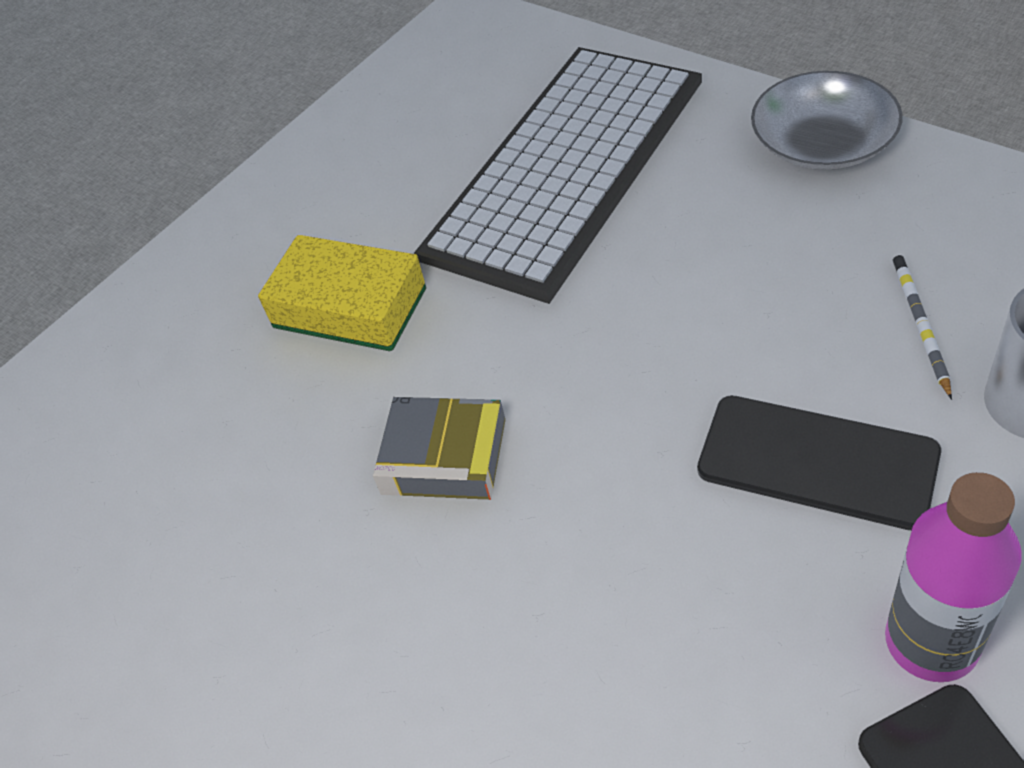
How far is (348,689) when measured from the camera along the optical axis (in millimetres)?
708

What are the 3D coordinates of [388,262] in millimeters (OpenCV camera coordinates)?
(-99, -98, 888)

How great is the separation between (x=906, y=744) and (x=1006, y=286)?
0.377m

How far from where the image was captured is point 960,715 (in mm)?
635

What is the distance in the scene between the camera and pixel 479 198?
3.131 feet

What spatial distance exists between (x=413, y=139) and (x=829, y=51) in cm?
132.2

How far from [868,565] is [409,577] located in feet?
0.992

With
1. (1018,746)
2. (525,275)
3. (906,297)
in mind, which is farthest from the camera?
(525,275)

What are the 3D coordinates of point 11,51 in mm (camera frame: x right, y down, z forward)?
(-1141, -758, 2516)

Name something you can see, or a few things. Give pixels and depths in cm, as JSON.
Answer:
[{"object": "bottle", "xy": [954, 580], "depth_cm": 56.9}, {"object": "sponge", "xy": [343, 292], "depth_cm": 87.5}]

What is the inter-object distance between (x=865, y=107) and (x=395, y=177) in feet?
1.384

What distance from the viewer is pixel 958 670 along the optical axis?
0.645 meters

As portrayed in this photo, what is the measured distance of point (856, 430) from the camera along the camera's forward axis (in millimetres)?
764

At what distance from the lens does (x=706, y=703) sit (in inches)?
26.34

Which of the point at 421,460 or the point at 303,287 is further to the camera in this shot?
the point at 303,287

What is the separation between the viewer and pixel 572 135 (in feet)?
3.243

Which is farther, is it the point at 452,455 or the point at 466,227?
the point at 466,227

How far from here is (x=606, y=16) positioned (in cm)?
226.8
